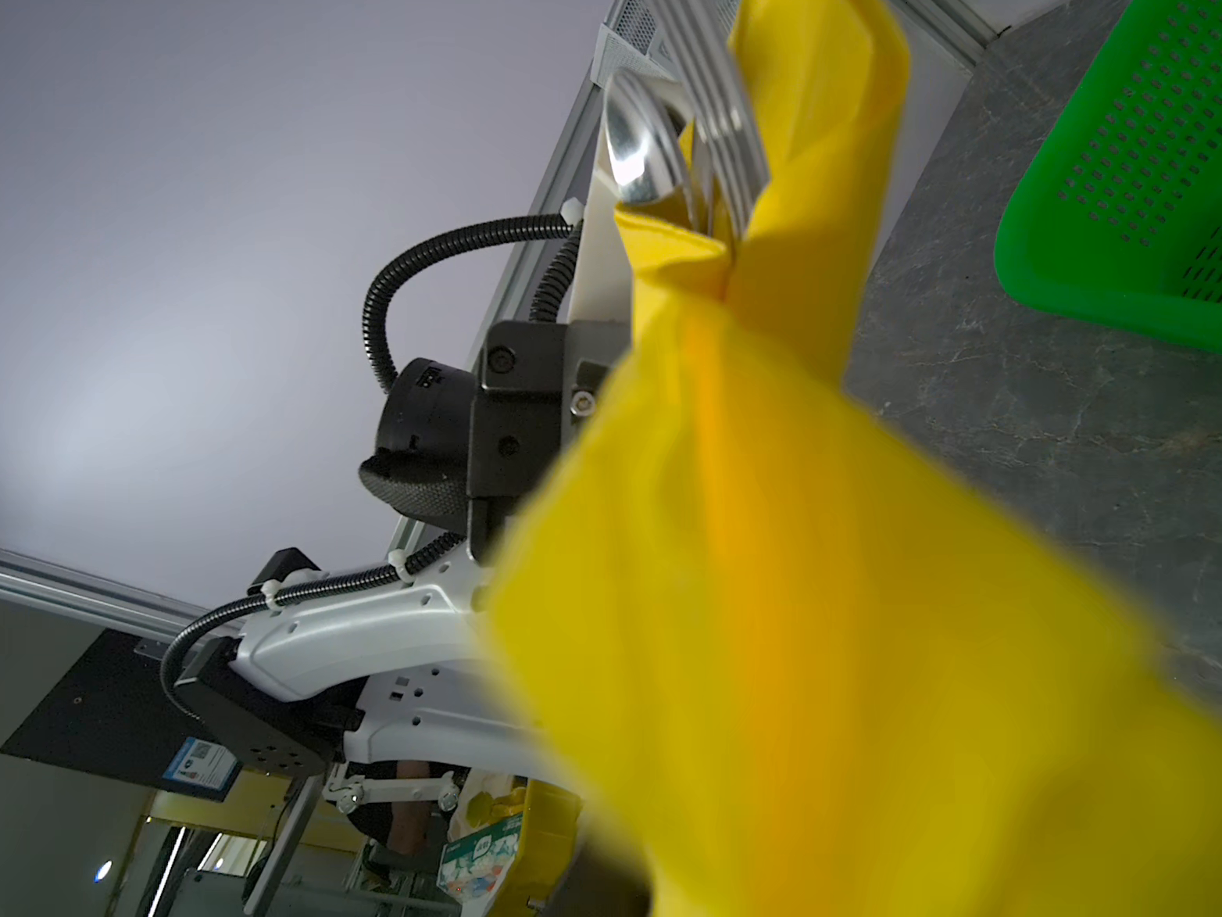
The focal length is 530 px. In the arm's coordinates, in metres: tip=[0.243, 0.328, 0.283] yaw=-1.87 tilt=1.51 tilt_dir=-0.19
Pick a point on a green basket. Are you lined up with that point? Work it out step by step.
Green basket: at (1219, 215)
Going straight down, the gripper lands: right of the picture
Gap right in the picture ≈ 0.172 m (measured in the arm's xy plane; from this camera angle, the point appears left of the landing spot)
Gap up in the picture ≈ 0.267 m
Picture right, in the arm's axes = (cos(yaw), sin(yaw)) = (cos(-1.87), sin(-1.87)) = (-0.295, -0.956)
Picture up, in the arm's axes = (-sin(yaw), cos(yaw)) = (0.956, -0.295)
Move = gap right · picture right + gap up · picture up = 0.172 · (-0.295, -0.956) + 0.267 · (0.956, -0.295) = (0.205, -0.243) m
New position = tip + move = (0.243, 0.328) + (0.205, -0.243) = (0.448, 0.085) m
Length of the move = √(0.205² + (-0.243)²) = 0.318 m
Lined up (within 0.02 m)? 0.318 ≥ 0.02, so no
